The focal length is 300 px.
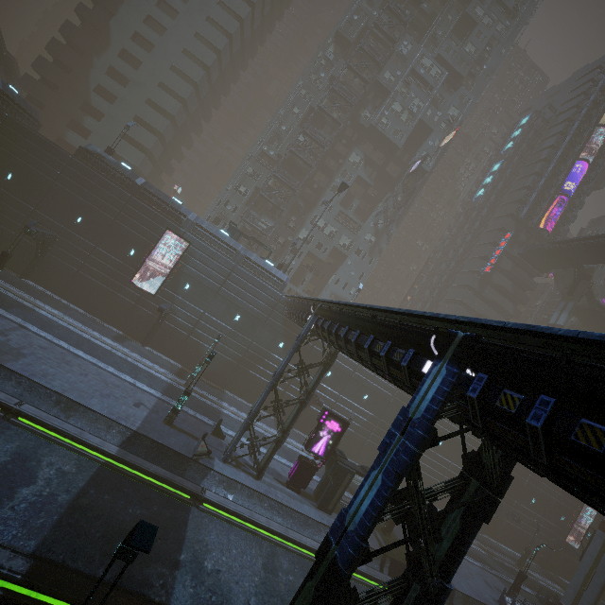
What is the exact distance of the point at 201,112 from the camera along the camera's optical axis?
173 feet

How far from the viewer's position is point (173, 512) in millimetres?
14961

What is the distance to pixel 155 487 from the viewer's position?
15602mm

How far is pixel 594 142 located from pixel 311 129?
53209 millimetres

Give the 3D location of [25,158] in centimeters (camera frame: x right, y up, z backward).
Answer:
(-2551, 1325, -2781)

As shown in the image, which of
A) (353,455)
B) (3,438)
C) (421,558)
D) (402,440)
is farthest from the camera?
(353,455)

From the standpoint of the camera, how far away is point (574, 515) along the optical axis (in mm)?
43219

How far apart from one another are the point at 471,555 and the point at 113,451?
3544 cm

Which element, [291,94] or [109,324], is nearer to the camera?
[109,324]

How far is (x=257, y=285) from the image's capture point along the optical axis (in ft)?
107

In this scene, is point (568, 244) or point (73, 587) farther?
point (568, 244)

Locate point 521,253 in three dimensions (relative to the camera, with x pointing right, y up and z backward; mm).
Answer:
(37031, 8238, -51188)

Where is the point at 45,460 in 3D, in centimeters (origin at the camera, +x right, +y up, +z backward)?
(-1141, -704, -1345)

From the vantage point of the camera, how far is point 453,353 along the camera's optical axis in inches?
292

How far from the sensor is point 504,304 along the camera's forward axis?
53188mm

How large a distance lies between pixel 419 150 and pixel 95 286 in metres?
49.6

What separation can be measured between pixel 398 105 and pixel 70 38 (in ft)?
153

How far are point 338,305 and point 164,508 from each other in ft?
43.9

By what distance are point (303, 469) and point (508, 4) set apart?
80840 mm

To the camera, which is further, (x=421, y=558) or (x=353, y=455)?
(x=353, y=455)

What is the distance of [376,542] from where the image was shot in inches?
855

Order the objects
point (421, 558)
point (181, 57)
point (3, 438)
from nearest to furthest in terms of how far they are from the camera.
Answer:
point (421, 558) < point (3, 438) < point (181, 57)

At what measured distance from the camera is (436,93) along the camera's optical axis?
169 ft
